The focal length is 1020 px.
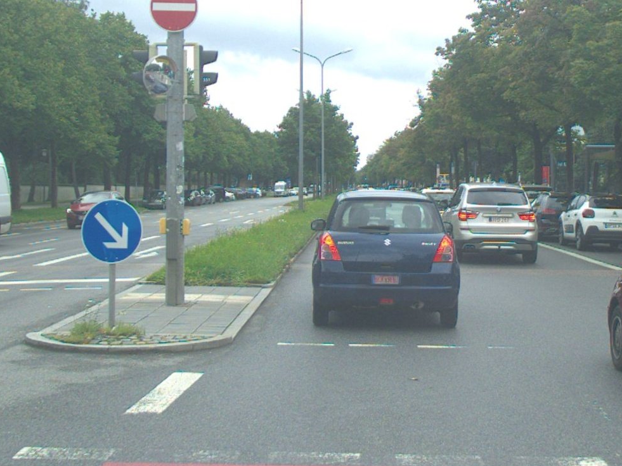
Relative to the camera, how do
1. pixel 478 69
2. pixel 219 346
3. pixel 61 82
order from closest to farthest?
pixel 219 346
pixel 478 69
pixel 61 82

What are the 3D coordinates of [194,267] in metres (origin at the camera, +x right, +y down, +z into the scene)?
(-1.79, 0.51, 16.02)

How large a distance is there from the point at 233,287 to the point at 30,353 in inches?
231

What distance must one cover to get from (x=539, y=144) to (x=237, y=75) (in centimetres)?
3749

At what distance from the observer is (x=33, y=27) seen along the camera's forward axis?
183 feet

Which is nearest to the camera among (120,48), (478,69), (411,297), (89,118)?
(411,297)

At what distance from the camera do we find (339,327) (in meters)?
11.2

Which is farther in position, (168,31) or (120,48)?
(120,48)

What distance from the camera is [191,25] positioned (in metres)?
12.7

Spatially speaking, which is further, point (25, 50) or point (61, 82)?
point (61, 82)

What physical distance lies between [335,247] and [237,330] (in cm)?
132

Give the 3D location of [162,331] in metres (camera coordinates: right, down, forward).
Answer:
(-1.51, 0.96, 10.70)

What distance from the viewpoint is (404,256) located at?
35.5 ft

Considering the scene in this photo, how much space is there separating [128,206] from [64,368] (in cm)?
185

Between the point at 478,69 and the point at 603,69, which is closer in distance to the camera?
the point at 603,69

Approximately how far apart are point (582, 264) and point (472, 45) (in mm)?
26751

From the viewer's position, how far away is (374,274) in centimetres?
1085

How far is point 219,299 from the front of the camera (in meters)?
13.8

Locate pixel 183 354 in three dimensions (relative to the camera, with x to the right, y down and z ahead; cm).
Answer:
(-119, 108, 983)

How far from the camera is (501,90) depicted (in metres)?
45.0

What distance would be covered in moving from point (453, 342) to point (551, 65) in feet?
80.8

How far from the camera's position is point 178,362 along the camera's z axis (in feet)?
30.2

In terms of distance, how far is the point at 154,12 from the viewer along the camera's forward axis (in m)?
12.7
